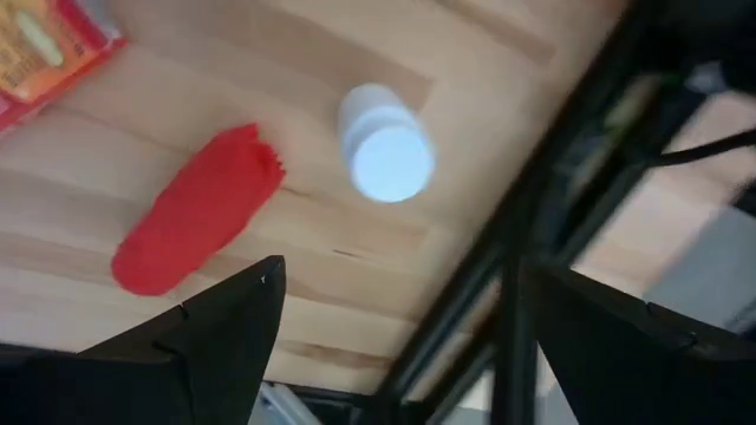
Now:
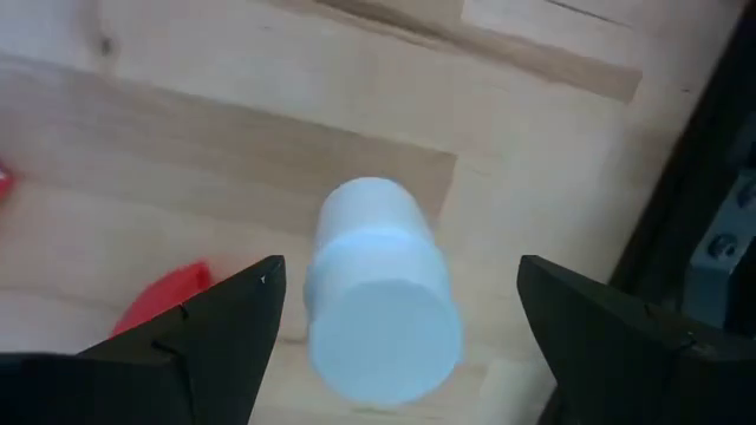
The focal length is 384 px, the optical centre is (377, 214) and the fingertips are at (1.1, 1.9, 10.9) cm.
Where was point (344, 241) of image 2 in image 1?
[371, 115]
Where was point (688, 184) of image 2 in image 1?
[566, 125]
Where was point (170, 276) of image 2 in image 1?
[230, 131]
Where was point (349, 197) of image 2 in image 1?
[368, 92]
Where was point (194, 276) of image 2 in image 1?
[248, 136]
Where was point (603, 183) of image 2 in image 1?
[518, 116]
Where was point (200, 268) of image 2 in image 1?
[252, 129]
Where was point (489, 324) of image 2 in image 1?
[434, 199]
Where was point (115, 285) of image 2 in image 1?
[184, 131]
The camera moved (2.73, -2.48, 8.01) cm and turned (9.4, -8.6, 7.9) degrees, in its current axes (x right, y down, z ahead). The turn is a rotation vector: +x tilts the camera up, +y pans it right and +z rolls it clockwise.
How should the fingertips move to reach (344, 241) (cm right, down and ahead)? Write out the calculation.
In image 1: (371, 115)
Lens distortion: small
Without the rotation = (371, 115) rotated by (-9.4, 8.6, -7.9) degrees = (419, 177)
Parallax in x = 419 - 344 = 75 px
Pixels from centre = 419 - 377 = 42 px
Depth = (focal length × move right - pixels from centre × move ahead) / parallax = (384 × 2.73 - 42 × 8.01) / 75 = (1048.32 - 336.42) / 75 = 711.9 / 75 = 9.5 cm
Right of the camera = (x - centre x) × depth / focal length = (344 - 377) × 9.5 / 384 = -0.8 cm
Down from the camera = (y - centre y) × depth / focal length = (241 - 214) × 9.5 / 384 = 0.7 cm
From the fingertips = (right, down, depth) - fingertips = (-0.8, 0.7, 9.5) - (1.1, 1.9, 10.9) = (-1.9, -1.2, -1.4) cm
Would the fingertips close on that exact spot? maybe
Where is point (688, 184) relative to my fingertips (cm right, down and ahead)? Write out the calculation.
In image 1: (566, 125)
Lens distortion: small
Without the rotation = (566, 125) rotated by (-9.4, 8.6, -7.9) degrees = (625, 154)
Parallax in x = 625 - 688 = -63 px
Pixels from centre = 625 - 377 = 248 px
Depth = (focal length × move right - pixels from centre × move ahead) / parallax = (384 × 2.73 - 248 × 8.01) / (-63) = (1048.32 - 1986.48) / (-63) = -938.16 / (-63) = 14.9 cm
Right of the camera = (x - centre x) × depth / focal length = (688 - 377) × 14.9 / 384 = 12.1 cm
Down from the camera = (y - centre y) × depth / focal length = (184 - 214) × 14.9 / 384 = -1.2 cm
From the fingertips = (right, down, depth) - fingertips = (12.1, -1.2, 14.9) - (1.1, 1.9, 10.9) = (11.0, -3.1, 4.0) cm
Would the fingertips close on that exact spot? no
